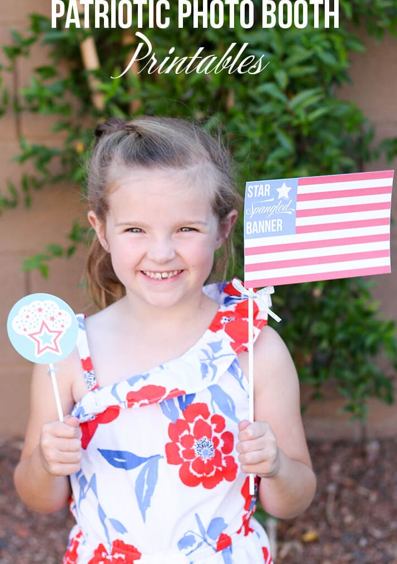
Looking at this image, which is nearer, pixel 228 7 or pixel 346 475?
pixel 228 7

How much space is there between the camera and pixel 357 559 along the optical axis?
2428 millimetres

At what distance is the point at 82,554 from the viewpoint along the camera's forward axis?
145cm

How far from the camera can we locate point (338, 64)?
93.0 inches

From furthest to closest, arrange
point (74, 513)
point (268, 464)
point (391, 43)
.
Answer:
point (391, 43) > point (74, 513) > point (268, 464)

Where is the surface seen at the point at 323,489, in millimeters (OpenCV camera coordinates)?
(490, 813, 2779)

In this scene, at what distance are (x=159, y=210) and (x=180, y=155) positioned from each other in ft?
0.47

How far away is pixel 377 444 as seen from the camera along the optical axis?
3001 mm

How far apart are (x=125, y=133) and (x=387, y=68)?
1.60 meters

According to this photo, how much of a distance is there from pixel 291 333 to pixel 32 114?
131cm

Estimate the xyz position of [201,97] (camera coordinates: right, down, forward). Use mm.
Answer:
(10, -636, 2452)

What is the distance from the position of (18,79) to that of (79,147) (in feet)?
1.35

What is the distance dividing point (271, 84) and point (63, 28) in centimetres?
86

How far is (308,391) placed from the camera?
2.91 meters

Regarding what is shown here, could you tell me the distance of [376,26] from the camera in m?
2.58

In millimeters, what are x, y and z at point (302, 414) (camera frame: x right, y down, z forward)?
(432, 549, 2935)

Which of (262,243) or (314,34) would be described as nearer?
(262,243)

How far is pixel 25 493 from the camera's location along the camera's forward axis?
1.47 metres

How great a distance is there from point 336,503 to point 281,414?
1441mm

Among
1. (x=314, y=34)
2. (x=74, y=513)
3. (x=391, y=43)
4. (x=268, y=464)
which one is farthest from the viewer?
(x=391, y=43)

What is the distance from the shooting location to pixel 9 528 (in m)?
2.63

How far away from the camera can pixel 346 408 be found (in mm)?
2688

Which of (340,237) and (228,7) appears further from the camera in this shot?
(228,7)
